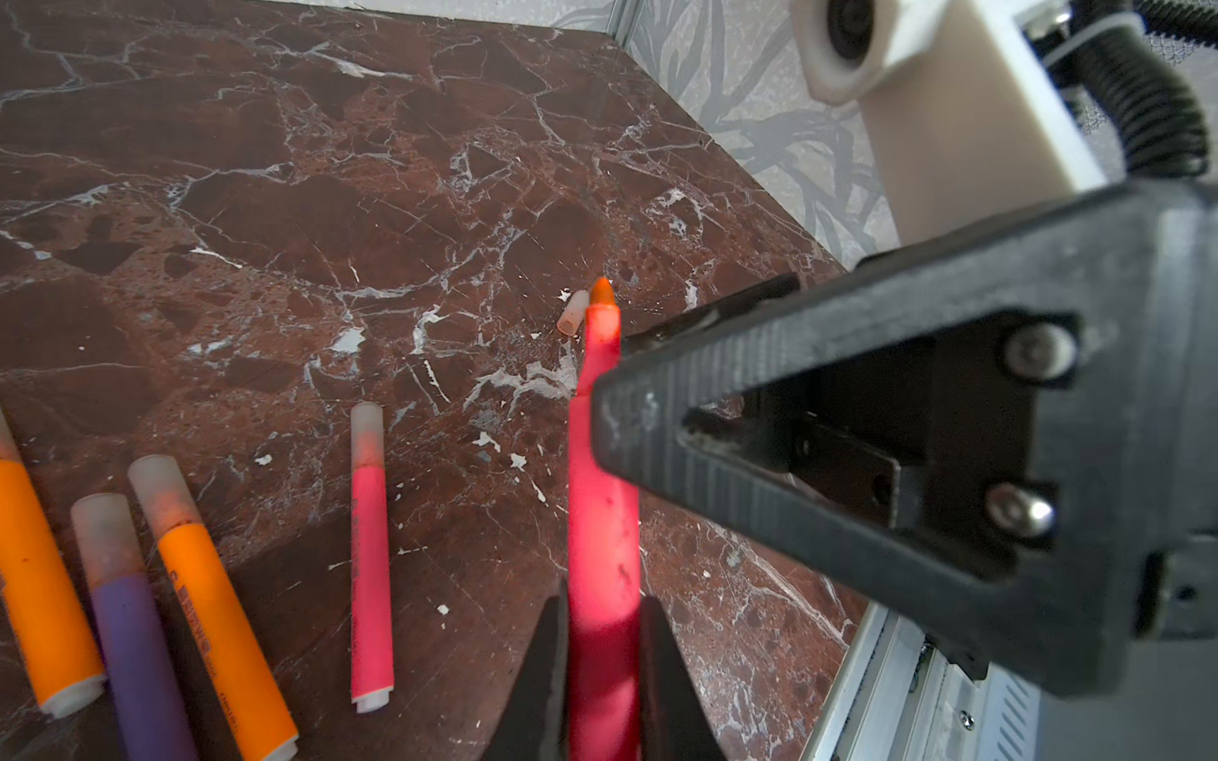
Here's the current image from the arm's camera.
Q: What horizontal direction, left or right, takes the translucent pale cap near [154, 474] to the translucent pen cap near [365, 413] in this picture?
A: right
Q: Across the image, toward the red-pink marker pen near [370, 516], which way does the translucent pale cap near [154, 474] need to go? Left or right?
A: right
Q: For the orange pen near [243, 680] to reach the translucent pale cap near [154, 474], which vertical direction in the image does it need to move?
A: up
